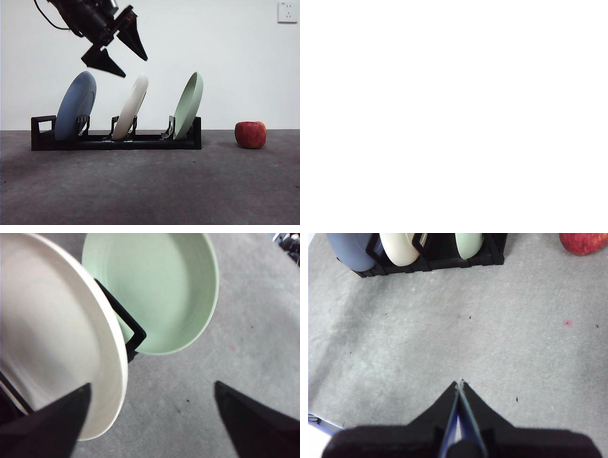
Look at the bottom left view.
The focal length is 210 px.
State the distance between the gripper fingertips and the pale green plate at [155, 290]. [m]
Close to 0.195 metres.
